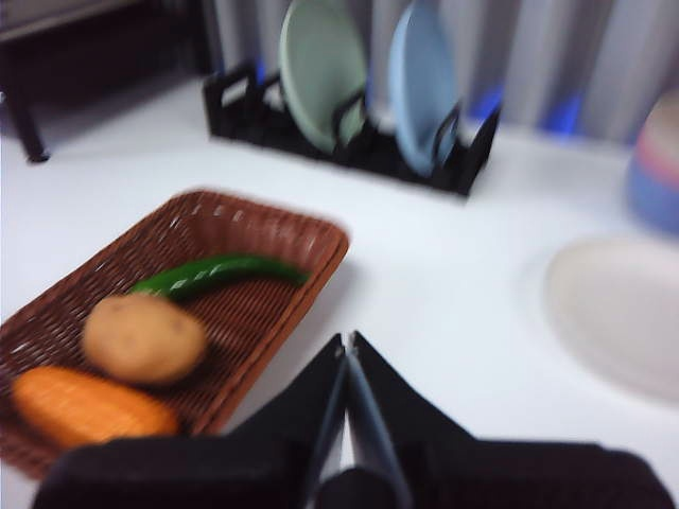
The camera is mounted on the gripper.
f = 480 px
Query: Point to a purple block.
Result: no purple block in this image
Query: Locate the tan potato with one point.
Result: (x=143, y=337)
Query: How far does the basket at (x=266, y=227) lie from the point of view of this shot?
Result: 47 centimetres
